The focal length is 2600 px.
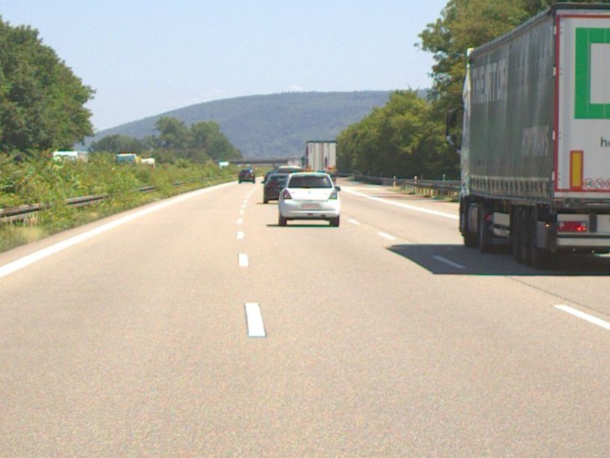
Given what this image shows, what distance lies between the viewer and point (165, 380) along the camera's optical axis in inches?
741

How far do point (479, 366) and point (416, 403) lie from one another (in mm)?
3253

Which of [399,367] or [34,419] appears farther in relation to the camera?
[399,367]

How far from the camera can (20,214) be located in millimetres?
50386

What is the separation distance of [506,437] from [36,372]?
5.47 metres

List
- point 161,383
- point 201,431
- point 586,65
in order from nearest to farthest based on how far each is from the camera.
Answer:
point 201,431 < point 161,383 < point 586,65

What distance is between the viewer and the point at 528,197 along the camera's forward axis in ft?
153

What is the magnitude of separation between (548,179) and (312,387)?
23.8 m

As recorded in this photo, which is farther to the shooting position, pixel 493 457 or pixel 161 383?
pixel 161 383

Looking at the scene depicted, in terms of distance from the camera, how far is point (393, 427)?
1549 cm

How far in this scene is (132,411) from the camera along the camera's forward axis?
1655cm

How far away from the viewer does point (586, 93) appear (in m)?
36.8

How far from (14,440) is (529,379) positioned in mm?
5625

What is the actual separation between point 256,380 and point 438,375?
58.3 inches

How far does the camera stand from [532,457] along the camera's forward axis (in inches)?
550

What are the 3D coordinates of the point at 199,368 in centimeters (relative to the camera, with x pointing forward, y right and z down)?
(1969, -79, 105)

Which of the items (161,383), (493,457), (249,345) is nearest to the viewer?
(493,457)

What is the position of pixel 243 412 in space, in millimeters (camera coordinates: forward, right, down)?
(16499, -389, 1152)

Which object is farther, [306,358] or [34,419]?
[306,358]

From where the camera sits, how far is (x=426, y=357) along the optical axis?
21.3 m

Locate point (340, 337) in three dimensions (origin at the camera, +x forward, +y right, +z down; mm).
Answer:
(23797, 325, 989)

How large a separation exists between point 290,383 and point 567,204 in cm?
2158

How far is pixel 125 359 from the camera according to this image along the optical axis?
20583 mm
